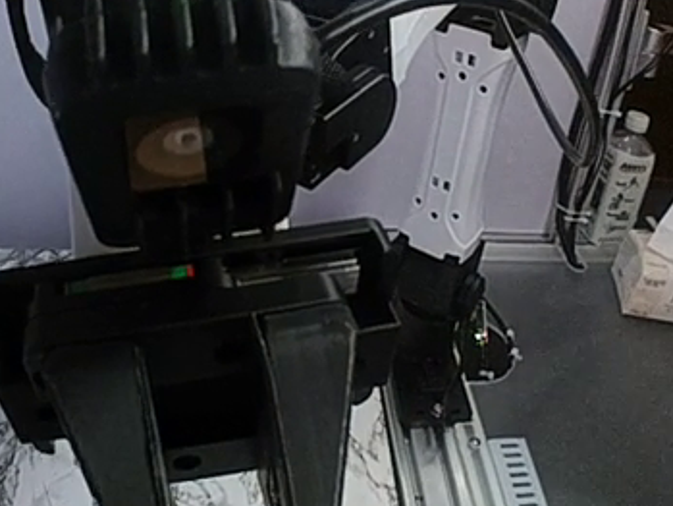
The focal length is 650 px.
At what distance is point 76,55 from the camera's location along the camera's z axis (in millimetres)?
73

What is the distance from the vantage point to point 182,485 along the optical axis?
50.0 centimetres

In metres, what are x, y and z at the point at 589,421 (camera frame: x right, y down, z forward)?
(0.255, 0.166, 0.606)

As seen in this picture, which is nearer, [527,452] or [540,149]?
[527,452]

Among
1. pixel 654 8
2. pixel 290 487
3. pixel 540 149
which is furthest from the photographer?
pixel 540 149

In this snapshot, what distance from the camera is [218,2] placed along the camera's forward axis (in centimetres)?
7.9

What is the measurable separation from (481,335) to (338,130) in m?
0.492

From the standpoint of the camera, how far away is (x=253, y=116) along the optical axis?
92 millimetres

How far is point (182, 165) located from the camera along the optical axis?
99 millimetres

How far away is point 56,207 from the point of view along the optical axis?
2.500ft

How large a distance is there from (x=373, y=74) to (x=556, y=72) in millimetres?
547

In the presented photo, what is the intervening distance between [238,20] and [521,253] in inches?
31.08

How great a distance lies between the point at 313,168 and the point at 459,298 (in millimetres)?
350

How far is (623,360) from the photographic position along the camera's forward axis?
682 millimetres

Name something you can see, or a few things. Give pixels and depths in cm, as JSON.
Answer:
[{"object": "plastic bottle", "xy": [625, 168], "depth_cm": 80.4}]

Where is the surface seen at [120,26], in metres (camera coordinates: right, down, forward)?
(-0.027, -0.029, 0.076)

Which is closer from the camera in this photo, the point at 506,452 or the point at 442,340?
the point at 506,452

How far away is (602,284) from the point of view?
793 millimetres
